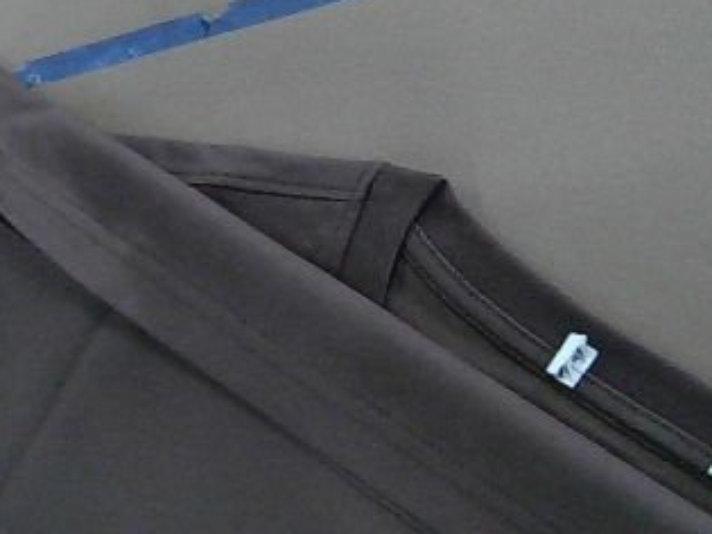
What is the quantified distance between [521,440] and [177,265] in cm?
11.7

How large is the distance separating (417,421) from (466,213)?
6.4cm

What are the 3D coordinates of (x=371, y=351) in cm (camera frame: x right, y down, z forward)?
(0.4, 2.5, 30.4)

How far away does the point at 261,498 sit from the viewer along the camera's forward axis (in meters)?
0.313

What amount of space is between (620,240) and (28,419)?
19.4 centimetres

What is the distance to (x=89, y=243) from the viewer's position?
13.20 inches

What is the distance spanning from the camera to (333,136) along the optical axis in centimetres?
32.9

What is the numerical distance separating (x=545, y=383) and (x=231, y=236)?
103mm

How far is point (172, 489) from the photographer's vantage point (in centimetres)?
32.0

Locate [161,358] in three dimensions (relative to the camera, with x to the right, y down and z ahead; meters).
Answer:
(-0.061, 0.029, 0.328)

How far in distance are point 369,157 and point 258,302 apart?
57 millimetres

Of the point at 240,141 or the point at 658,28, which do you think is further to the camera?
the point at 240,141

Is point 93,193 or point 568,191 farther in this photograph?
point 93,193

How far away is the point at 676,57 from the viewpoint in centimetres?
30.7

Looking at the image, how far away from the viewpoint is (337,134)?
1.079 feet

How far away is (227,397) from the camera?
12.63 inches

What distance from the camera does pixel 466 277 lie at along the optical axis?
31.0 centimetres

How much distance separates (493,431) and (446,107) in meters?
0.100

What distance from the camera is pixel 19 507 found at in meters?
0.332

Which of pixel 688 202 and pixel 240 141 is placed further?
pixel 240 141

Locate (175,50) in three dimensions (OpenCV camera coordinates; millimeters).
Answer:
(-61, -73, 348)
